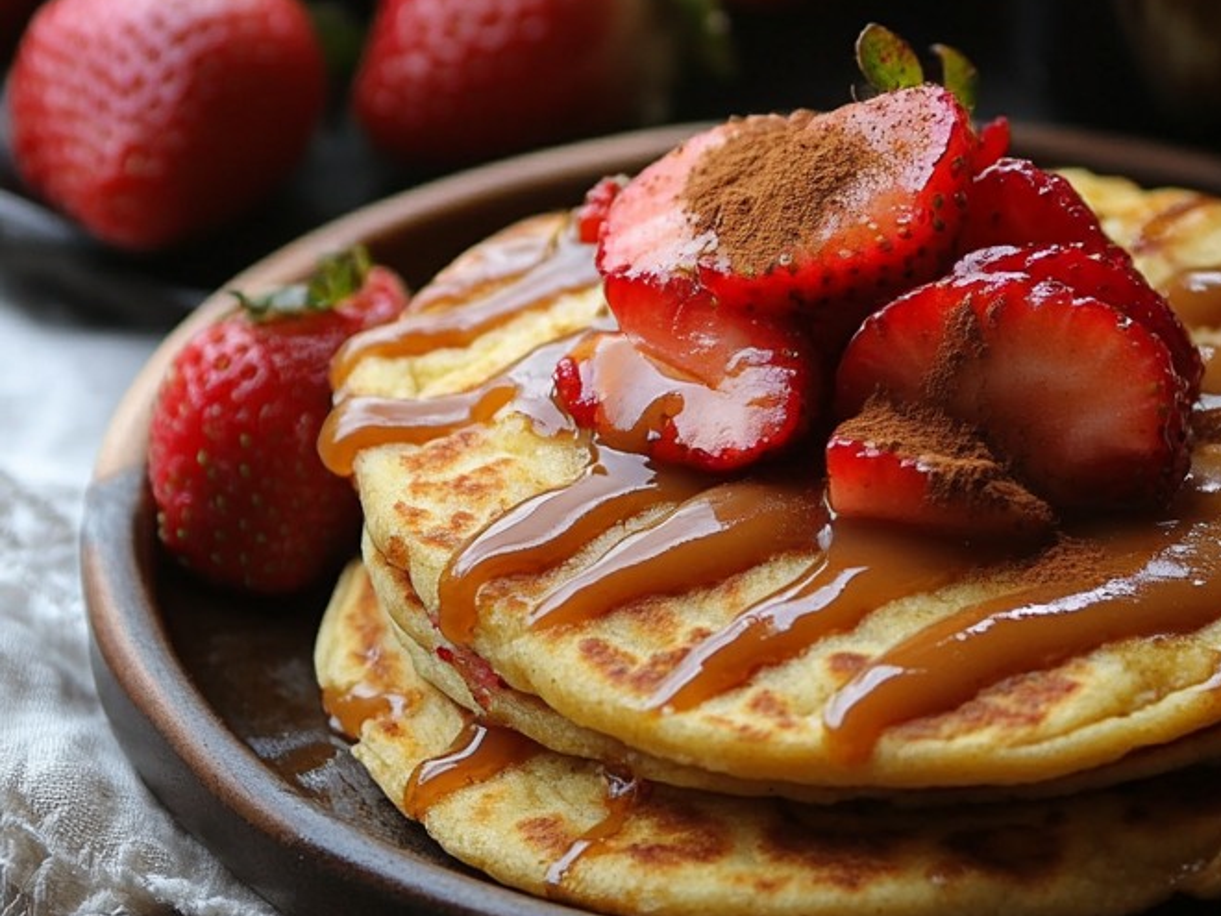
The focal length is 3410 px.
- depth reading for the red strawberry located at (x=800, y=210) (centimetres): 38
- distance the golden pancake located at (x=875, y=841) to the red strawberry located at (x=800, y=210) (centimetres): 7
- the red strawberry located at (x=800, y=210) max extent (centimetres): 4
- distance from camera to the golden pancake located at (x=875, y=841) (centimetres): 36
